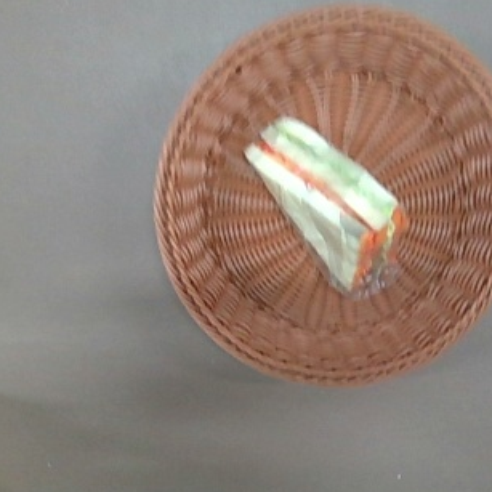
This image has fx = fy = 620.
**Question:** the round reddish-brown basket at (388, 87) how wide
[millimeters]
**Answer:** 292 mm

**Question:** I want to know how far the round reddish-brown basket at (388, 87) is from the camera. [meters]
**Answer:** 0.503 m

